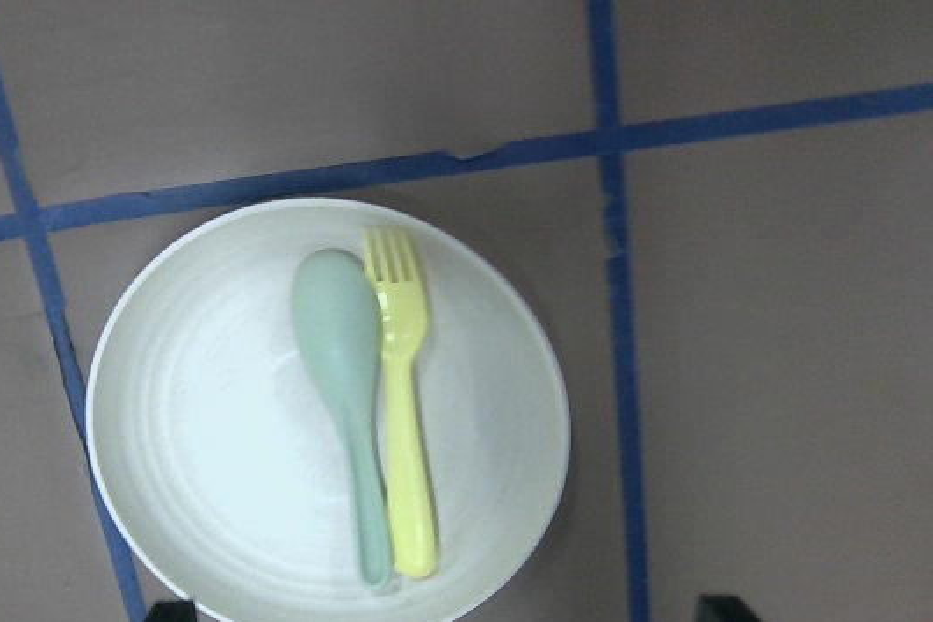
(1) If I poke the plate located at column 216, row 457 on its left side, will it slide toward the centre of the photo?
a: no b: yes
Solution: b
(2) Relative to the plate located at column 216, row 457, is steering to the left a move away from or toward it?
a: toward b: away from
Solution: a
